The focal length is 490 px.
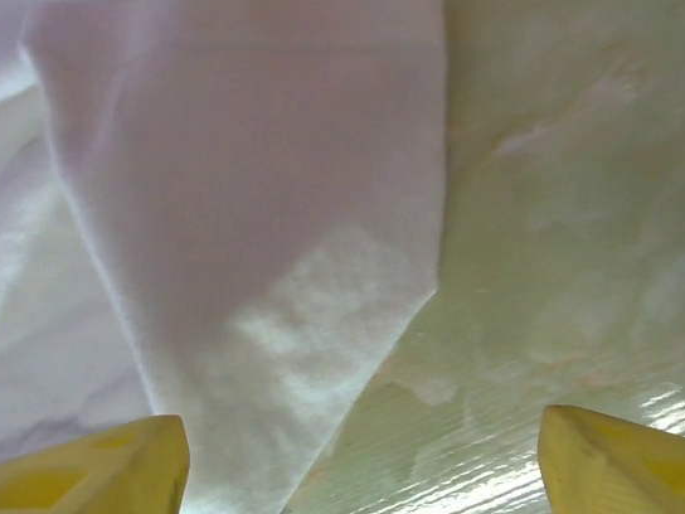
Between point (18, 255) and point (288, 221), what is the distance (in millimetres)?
124

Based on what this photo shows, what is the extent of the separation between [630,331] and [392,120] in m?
0.087

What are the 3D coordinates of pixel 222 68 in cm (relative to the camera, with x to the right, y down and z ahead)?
(-3.1, -4.8, 12.5)

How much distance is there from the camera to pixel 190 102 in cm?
12.4

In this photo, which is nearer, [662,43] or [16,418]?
[662,43]

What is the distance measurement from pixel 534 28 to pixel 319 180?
7.0 cm

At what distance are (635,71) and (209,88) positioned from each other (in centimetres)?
10.9

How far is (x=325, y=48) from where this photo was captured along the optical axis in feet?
0.424

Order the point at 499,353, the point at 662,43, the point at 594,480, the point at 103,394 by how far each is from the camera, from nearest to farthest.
the point at 594,480 → the point at 662,43 → the point at 499,353 → the point at 103,394

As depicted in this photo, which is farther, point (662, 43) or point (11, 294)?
point (11, 294)

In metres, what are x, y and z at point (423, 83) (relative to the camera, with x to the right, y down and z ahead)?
(0.022, -0.048, 0.133)

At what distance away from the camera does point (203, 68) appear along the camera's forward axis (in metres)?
0.124

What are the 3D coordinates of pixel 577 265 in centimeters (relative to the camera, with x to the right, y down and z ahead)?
(6.4, 0.2, 13.2)

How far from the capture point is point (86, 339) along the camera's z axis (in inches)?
7.29

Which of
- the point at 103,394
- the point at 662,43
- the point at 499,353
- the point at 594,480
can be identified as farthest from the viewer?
the point at 103,394

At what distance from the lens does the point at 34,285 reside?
0.188m

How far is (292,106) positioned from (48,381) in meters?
0.150

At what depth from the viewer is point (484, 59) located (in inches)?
5.13

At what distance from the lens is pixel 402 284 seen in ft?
0.465

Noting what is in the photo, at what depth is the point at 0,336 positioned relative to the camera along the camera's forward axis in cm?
19.7

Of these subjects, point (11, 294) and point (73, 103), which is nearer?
point (73, 103)

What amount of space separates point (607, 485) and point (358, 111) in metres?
0.101

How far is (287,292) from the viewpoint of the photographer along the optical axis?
0.134m
